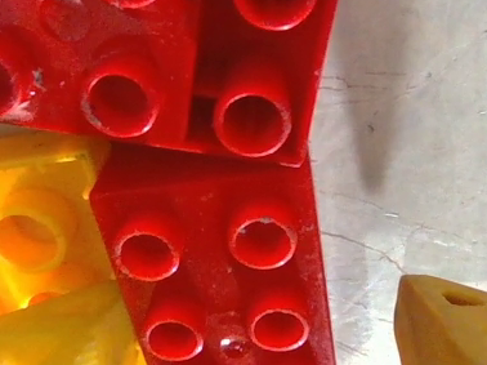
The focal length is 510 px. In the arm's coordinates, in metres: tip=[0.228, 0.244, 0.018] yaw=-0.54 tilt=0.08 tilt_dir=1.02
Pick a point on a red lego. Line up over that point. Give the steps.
Red lego: at (220, 306)
Going straight down, the gripper lands at: (267, 305)
Gap right in the image: about -0.006 m
Gap up in the image: about 0.013 m
Image right, in the arm's axes = (cos(yaw), sin(yaw)) = (cos(-0.54), sin(-0.54)) = (0.858, -0.514)
Image up, in the arm's axes = (-sin(yaw), cos(yaw)) = (0.514, 0.858)
Move = gap right * image right + gap up * image up = -0.006 * (0.858, -0.514) + 0.013 * (0.514, 0.858) = (0.002, 0.014) m
New position = tip + move = (0.228, 0.244) + (0.002, 0.014) = (0.230, 0.258) m
Distance to move = sqrt(0.002^2 + 0.014^2) = 0.014 m
Lined up before moving (within 0.02 m)? 0.014 < 0.02, so yes
